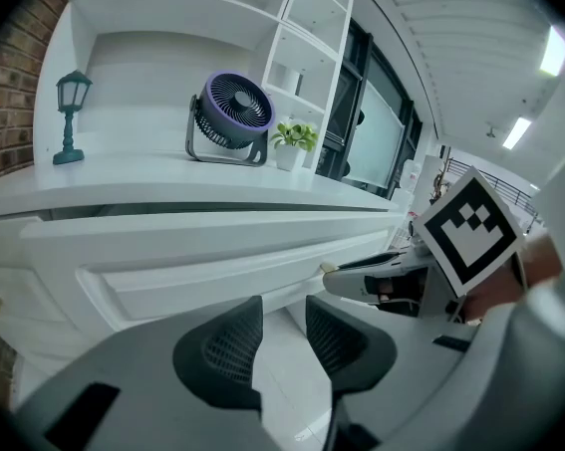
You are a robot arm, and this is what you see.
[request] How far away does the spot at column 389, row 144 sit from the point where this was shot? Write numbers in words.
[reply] one thousand nine hundred thirty-eight millimetres
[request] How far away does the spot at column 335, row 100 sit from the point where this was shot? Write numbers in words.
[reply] one thousand one hundred ninety-three millimetres
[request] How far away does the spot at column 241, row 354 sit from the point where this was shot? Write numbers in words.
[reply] eighty-one millimetres
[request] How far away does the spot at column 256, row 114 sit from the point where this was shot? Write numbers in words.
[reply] two hundred sixty-seven millimetres
